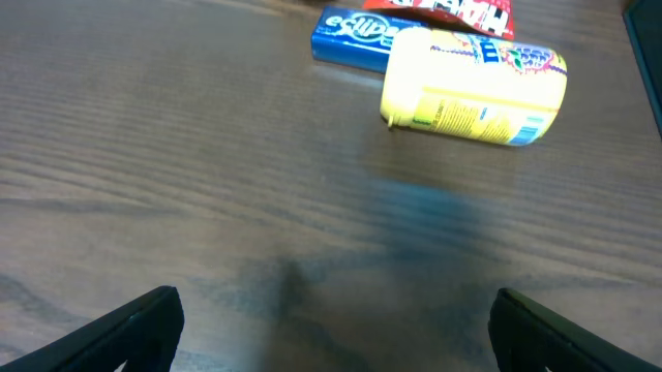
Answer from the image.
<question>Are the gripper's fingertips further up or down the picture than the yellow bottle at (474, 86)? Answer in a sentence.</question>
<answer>In the picture, the gripper's fingertips appear further down.</answer>
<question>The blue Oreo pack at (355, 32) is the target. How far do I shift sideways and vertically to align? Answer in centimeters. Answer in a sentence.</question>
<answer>Correction is 1.5 cm right and 6.6 cm up.</answer>
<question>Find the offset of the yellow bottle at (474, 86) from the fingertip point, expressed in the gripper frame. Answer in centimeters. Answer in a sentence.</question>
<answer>7.3 cm right, 4.3 cm up and 10.8 cm forward to get there.</answer>
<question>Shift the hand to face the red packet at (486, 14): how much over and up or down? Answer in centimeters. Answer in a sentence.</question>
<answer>The move is 11.3 cm right and 7.8 cm up.</answer>
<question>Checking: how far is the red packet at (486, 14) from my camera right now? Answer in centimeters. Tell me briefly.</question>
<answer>Roughly 24.6 cm.</answer>
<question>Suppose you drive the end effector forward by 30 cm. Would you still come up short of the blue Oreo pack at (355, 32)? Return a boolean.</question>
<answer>False</answer>
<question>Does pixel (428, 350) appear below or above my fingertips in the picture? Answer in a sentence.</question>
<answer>In the picture, pixel (428, 350) is below the fingertips.</answer>
